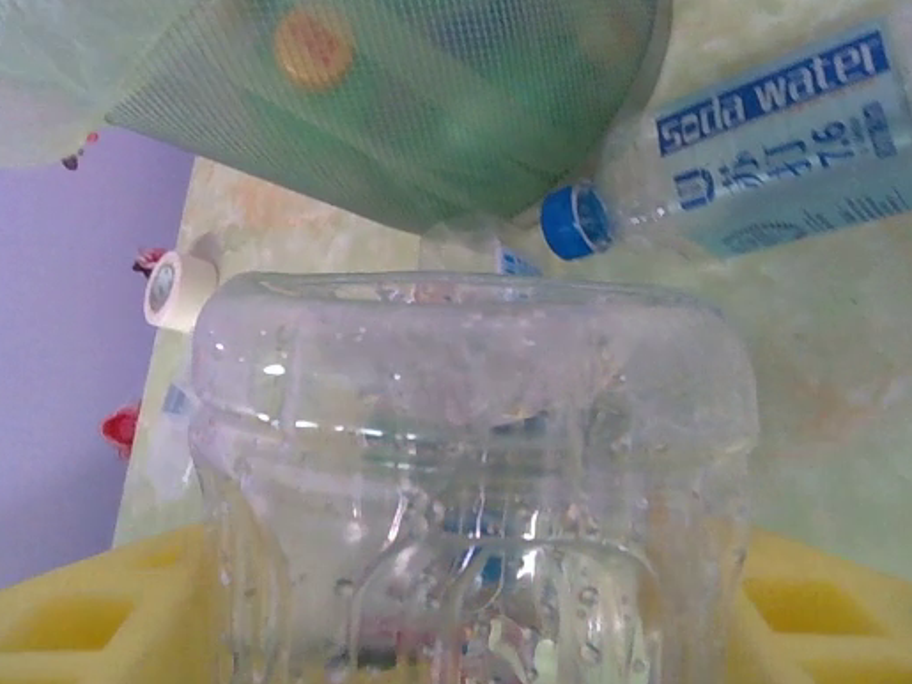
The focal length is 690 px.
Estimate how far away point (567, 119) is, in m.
0.313
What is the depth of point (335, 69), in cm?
25.0
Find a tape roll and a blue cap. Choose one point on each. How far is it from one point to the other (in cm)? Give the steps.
Tape roll: at (181, 284), depth ≈ 57.9 cm
Blue cap: at (576, 218), depth ≈ 29.4 cm
Offset in the image plane ≈ 26.9 cm
Depth offset = 57.9 − 29.4 = 28.5 cm
Distance = √(offset in the image plane² + depth offset²) = √(26.9² + 28.5²) = 39.2 cm
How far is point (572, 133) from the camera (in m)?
0.320
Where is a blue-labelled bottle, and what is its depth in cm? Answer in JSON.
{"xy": [850, 130], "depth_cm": 21.0}
